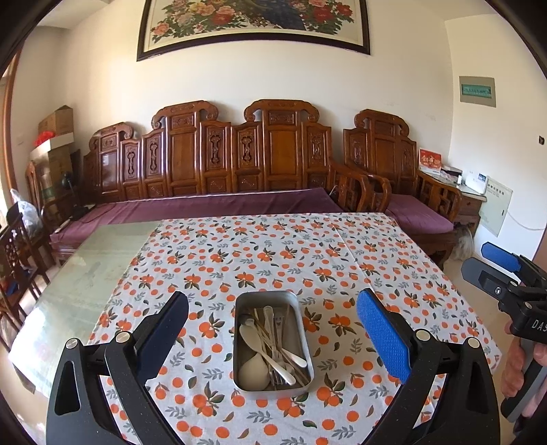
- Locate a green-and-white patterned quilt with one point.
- not in this picture
- Where in the image can you see the orange-patterned tablecloth?
- (273, 253)
- Estimate depth: the carved wooden bench near (239, 160). Give it in centimetres. Round it. Say it as you would aloud.
- one hundred thirty-six centimetres
- What depth would a depth sensor at the camera report for the spot at pixel (113, 203) in centimetres? Round it. Say it as you would aloud.
- one hundred thirty-three centimetres
- Need to know the nearer one: the spot at pixel (218, 325) or the metal tin.
- the metal tin
